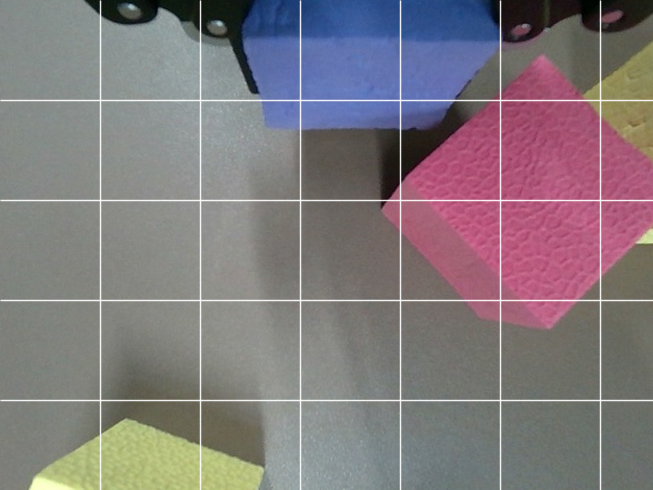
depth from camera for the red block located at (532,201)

135 mm

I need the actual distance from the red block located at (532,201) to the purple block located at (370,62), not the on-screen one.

62 mm

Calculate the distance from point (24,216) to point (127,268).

50 mm

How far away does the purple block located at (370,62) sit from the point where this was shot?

114 mm

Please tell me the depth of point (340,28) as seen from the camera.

103 mm

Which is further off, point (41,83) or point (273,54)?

point (41,83)

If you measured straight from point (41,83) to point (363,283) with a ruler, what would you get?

166 mm

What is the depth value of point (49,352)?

188 mm

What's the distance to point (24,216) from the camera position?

194 mm

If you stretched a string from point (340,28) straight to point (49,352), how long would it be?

171 mm

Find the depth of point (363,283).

192 mm

